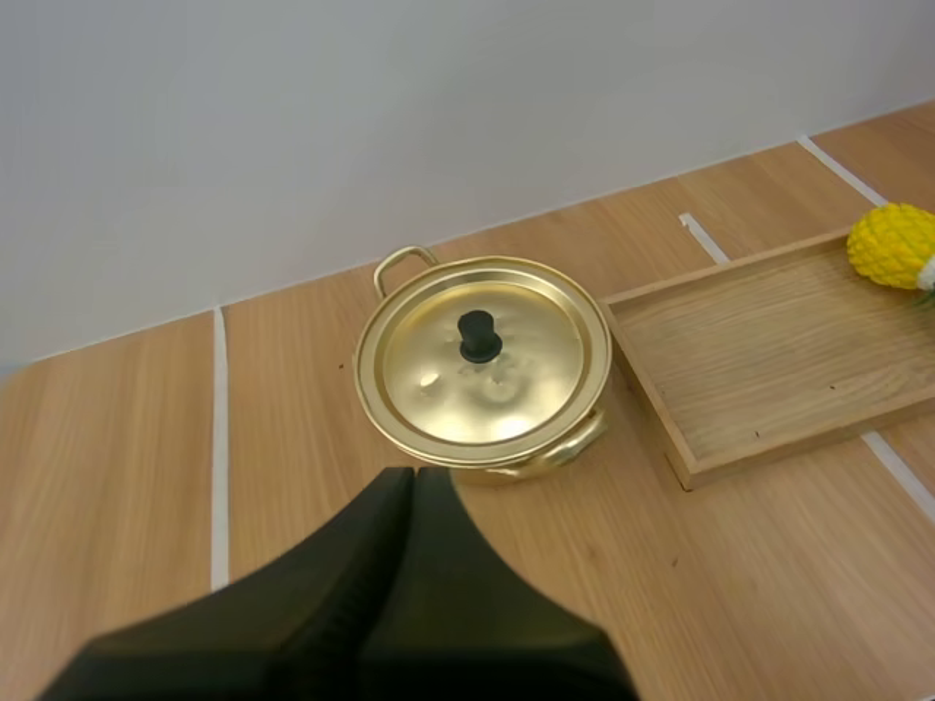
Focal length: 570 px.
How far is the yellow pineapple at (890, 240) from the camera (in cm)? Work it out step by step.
Physical span ≈ 6.2 cm
Edge pixels: (890, 203), (890, 286)
Span in the image = 286 − 203 = 83 px
Depth = focal length × physical span ÷ span in the image = 570 × 6.2 ÷ 83 = 42.6 cm
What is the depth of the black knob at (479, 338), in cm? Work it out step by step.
Physical span ≈ 3.4 cm
Edge pixels: (478, 310), (481, 362)
Span in the image = √((481 − 478)² + (362 − 310)²) = 52 px
Depth = focal length × physical span ÷ span in the image = 570 × 3.4 ÷ 52 = 37.3 cm
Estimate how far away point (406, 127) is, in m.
0.459
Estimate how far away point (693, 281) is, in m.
0.456
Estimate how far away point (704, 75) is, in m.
0.498
